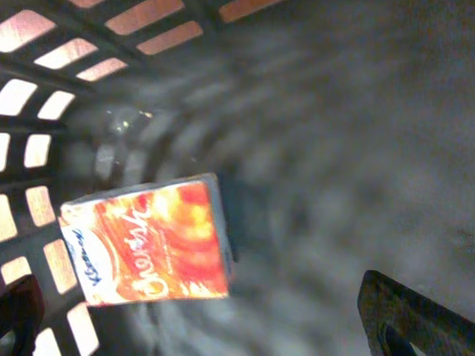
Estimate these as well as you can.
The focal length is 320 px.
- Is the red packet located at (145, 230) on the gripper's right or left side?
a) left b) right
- a) left
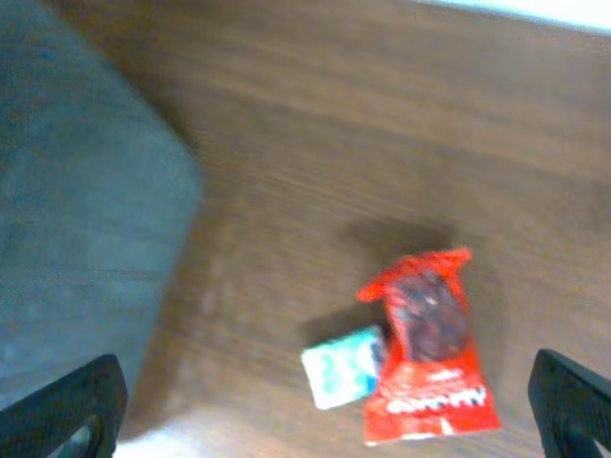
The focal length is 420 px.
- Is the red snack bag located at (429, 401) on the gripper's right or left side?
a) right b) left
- a) right
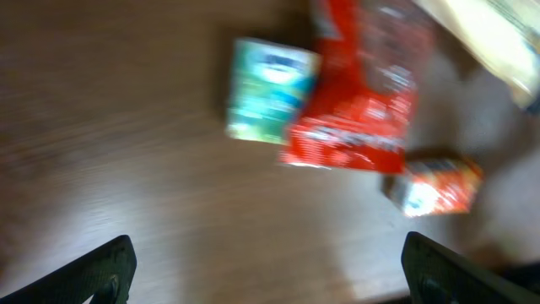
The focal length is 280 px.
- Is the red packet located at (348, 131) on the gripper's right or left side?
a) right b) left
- a) right
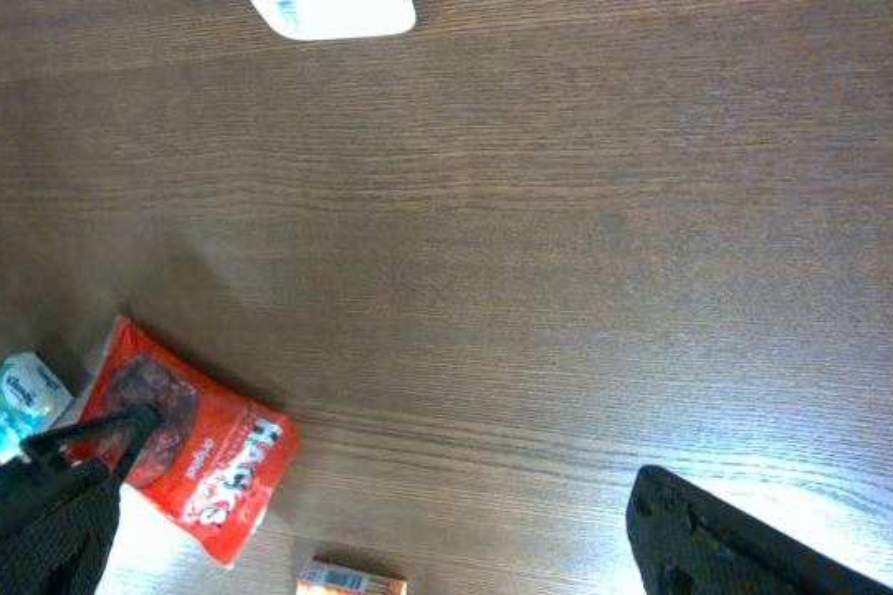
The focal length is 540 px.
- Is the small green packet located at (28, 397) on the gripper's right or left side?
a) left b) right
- a) left
